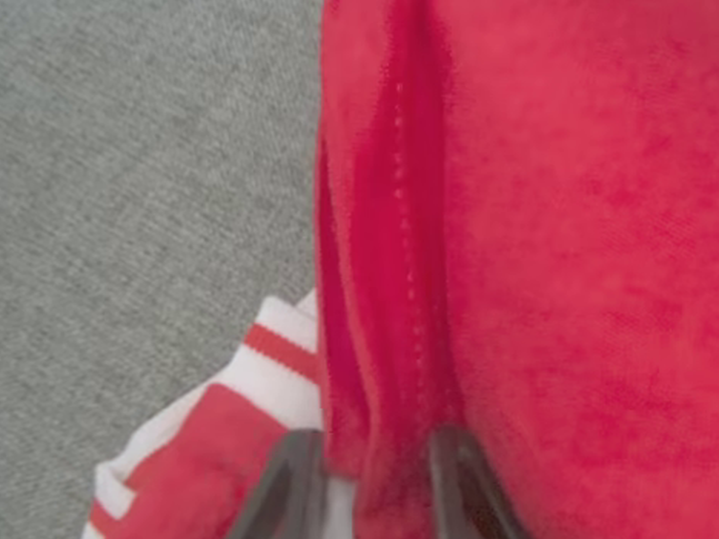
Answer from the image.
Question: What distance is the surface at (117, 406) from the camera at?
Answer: 4.9 inches, roughly.

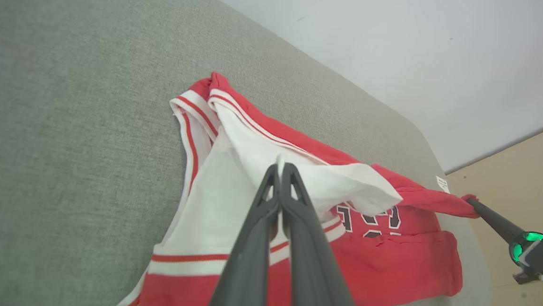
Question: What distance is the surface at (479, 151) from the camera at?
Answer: 41.7 inches, roughly.

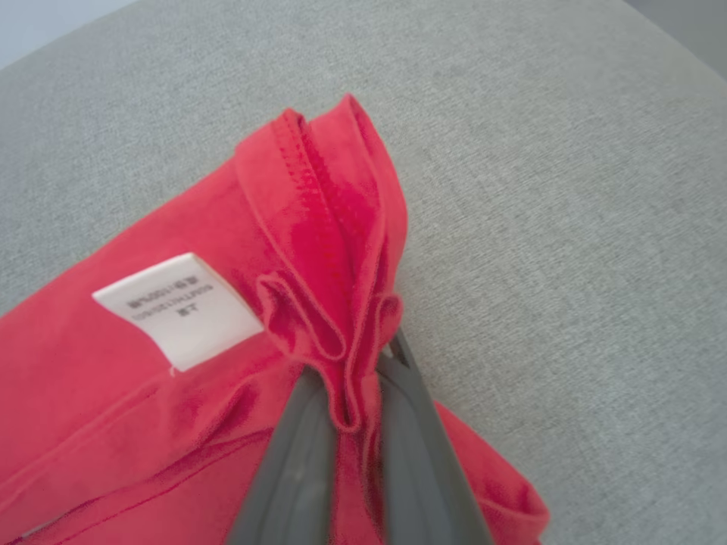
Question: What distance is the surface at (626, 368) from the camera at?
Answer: 5.2 inches, roughly.

